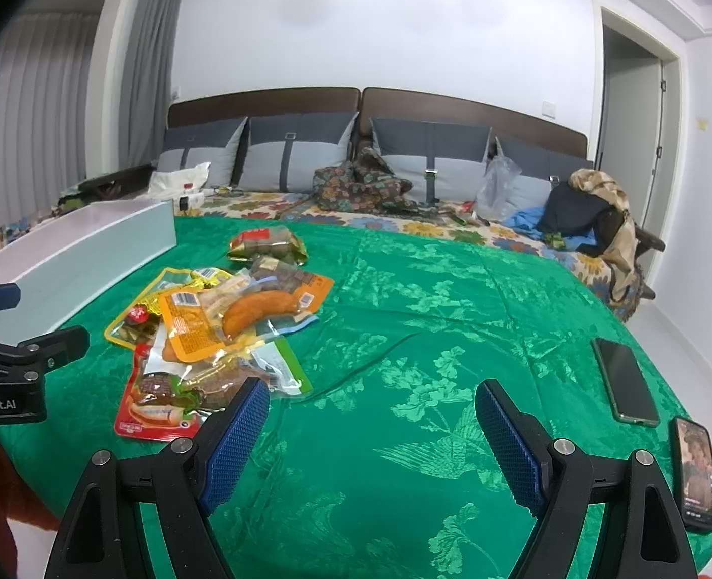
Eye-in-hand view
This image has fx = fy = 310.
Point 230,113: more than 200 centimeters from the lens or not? no
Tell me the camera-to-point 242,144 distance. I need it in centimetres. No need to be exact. 144
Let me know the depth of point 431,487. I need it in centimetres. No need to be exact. 18
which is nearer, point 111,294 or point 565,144 point 111,294
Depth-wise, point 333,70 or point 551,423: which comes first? point 551,423
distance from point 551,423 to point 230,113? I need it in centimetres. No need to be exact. 189
